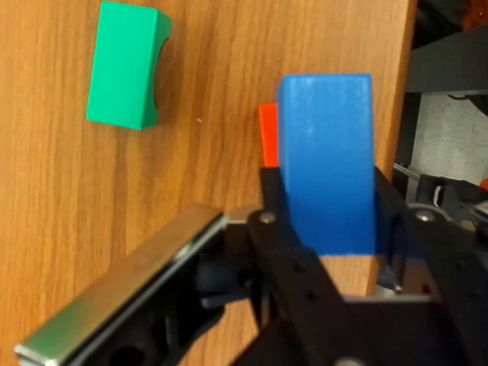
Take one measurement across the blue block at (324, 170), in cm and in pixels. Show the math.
Physical size ≈ 6.2 cm
Edge pixels: (322, 74), (326, 256)
Apparent size = √((326 − 322)² + (256 − 74)²) = 182 px
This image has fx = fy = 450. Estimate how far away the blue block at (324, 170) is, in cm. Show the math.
Distance = focal length × physical size ÷ apparent size = 450 × 6.2 ÷ 182 = 15.3 cm
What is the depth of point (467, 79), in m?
0.610
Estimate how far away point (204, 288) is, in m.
0.117
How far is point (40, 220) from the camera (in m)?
0.267
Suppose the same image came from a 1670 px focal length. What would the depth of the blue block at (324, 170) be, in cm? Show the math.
Distance = focal length × physical size ÷ apparent size = 1670 × 6.2 ÷ 182 = 56.9 cm
